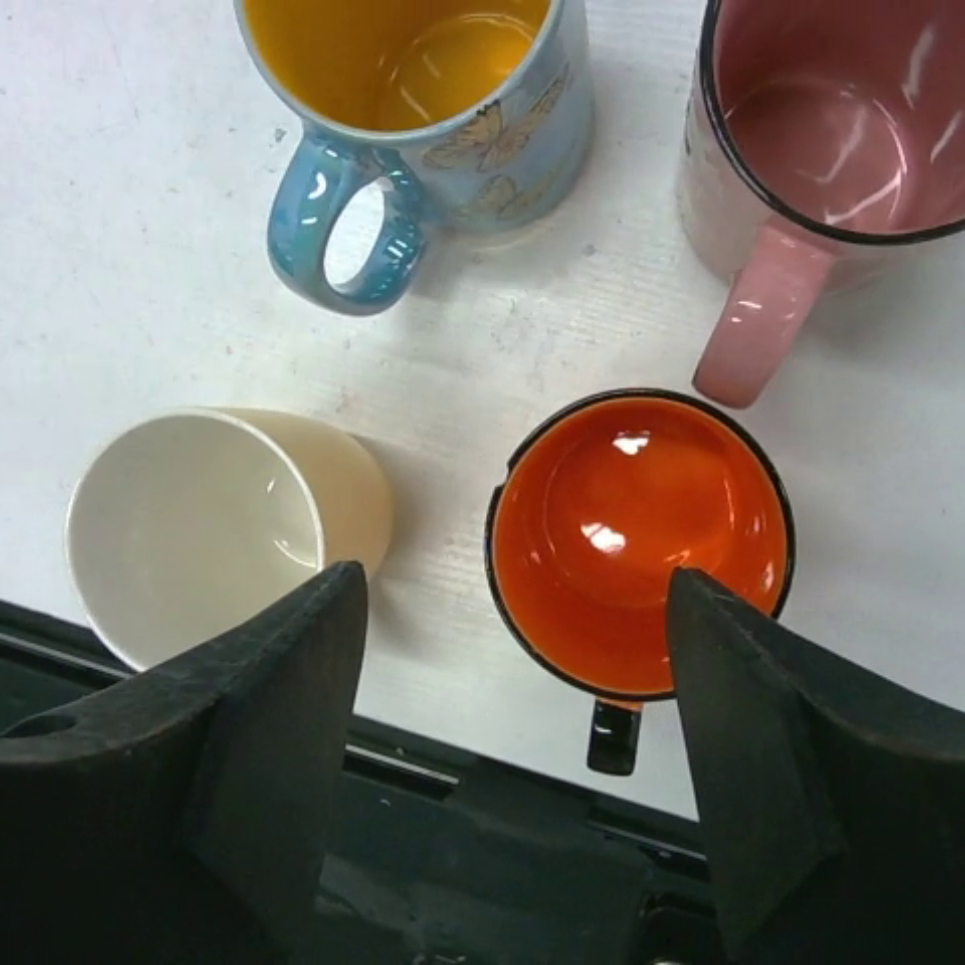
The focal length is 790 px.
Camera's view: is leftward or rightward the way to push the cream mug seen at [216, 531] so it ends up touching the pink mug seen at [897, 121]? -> rightward
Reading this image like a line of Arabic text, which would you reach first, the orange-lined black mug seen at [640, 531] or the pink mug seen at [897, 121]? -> the pink mug
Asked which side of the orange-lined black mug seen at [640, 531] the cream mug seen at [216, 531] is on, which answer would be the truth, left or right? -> left
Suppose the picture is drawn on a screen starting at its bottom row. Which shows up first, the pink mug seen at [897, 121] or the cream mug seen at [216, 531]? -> the cream mug
